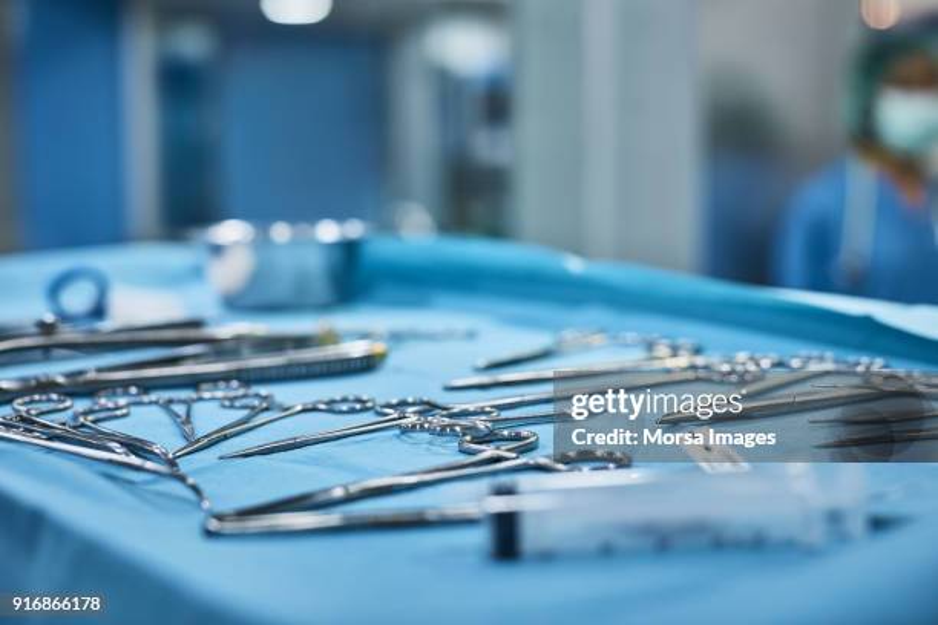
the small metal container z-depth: 95.6 centimetres
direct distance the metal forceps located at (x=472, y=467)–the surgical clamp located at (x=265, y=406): 12.3 centimetres
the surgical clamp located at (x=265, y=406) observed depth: 67.7 centimetres
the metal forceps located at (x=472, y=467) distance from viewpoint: 58.7 centimetres
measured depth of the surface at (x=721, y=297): 85.9 centimetres
